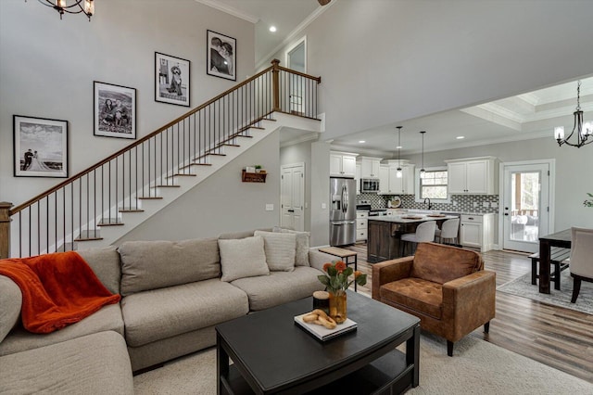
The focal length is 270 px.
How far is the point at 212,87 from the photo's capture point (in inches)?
229

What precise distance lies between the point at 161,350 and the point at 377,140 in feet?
20.9

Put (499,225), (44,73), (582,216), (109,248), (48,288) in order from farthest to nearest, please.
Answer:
(499,225) > (582,216) > (44,73) > (109,248) > (48,288)

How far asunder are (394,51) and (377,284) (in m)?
3.83

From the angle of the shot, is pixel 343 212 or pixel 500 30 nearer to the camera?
pixel 500 30

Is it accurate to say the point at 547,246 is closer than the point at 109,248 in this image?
No

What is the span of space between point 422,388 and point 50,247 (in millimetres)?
5253

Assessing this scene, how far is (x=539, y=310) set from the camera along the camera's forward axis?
128 inches

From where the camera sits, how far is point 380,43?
4766 millimetres

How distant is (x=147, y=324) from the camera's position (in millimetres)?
1996

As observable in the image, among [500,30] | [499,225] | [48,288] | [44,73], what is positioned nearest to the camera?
[48,288]

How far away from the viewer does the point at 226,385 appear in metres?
1.65

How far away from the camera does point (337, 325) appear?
5.68ft

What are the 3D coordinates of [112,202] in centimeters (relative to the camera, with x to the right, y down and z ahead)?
(-316, 9, 464)

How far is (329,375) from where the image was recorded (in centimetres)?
140

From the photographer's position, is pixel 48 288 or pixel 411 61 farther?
pixel 411 61

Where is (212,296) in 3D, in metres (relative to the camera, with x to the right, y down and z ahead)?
(-0.74, 0.87, 2.39)

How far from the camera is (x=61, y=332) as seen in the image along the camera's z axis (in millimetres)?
1783

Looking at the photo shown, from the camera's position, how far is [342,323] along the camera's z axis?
1759mm

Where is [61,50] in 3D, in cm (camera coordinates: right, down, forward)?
(-377, -236, 434)

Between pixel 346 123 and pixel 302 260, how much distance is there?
10.7 feet

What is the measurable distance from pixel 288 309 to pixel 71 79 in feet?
16.8

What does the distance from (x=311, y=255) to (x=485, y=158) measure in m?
5.93
